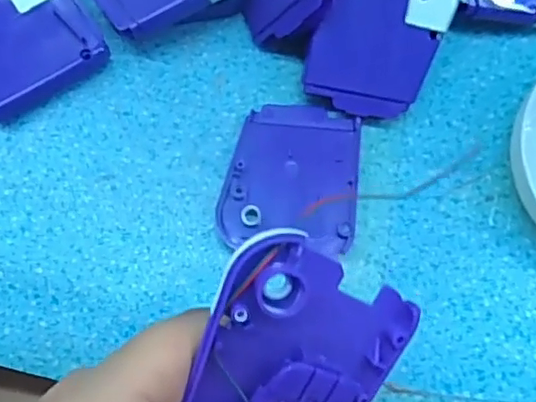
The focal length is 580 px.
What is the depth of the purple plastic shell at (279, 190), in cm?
23.4
